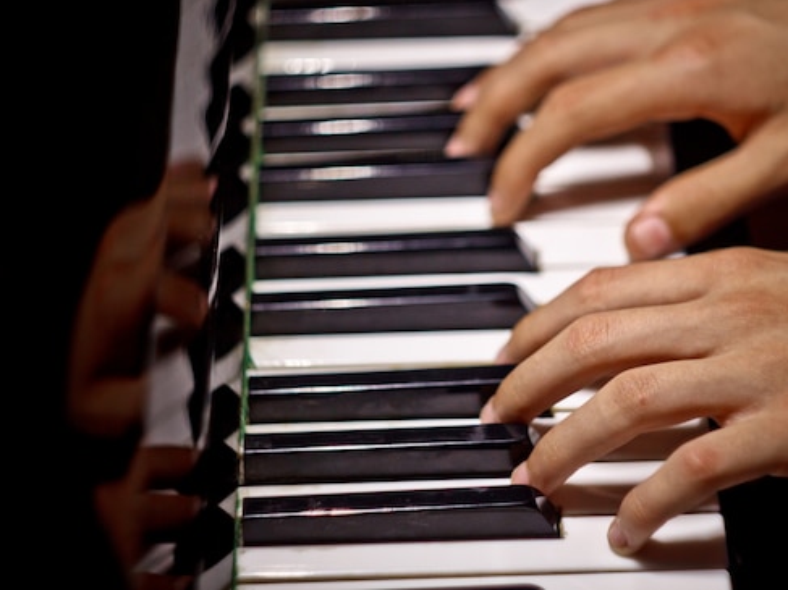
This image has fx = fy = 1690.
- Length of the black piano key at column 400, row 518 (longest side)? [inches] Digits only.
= 3.7
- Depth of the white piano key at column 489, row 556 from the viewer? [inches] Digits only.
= 19.7
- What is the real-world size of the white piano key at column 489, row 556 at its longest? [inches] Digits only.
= 5.7
